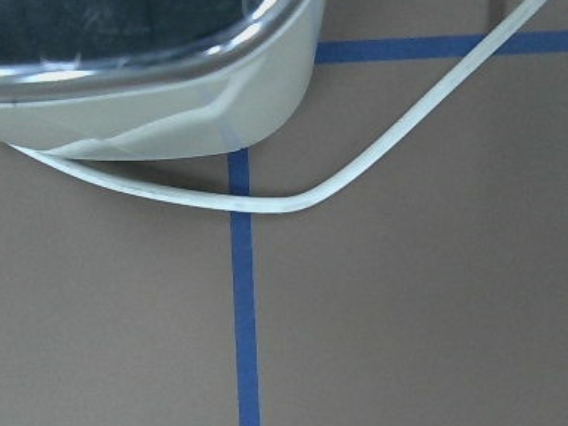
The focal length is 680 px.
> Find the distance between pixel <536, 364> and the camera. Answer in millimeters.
337 mm.
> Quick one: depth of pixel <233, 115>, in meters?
0.235 m.
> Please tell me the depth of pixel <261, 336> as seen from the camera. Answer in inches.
13.3 in.
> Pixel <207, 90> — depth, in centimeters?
17.8 cm.
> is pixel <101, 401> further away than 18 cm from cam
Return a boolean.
True
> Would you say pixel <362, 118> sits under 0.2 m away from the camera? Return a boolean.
False
